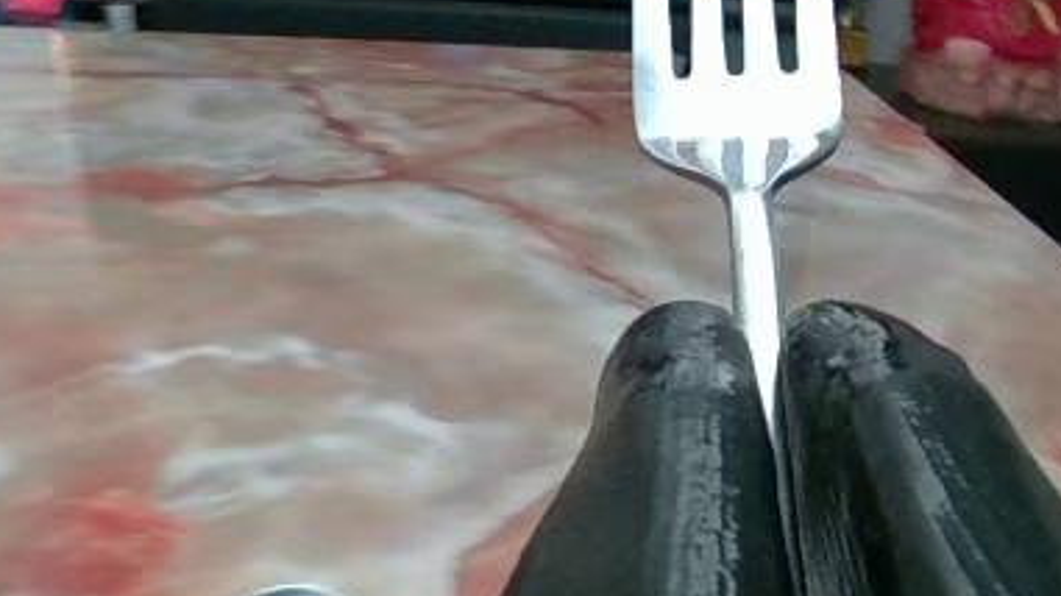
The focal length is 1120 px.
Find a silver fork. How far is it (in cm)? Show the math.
Location: (744, 132)
Edge pixels: (639, 125), (839, 110)
Size in the image = √((839 − 639)² + (125 − 110)²) = 201 px
Actual size ≈ 2.3 cm
Depth = focal length × actual size / size in the image = 1120 × 2.3 / 201 = 12.8 cm
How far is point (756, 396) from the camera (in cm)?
8.3
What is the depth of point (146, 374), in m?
0.346
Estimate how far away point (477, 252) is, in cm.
45.7
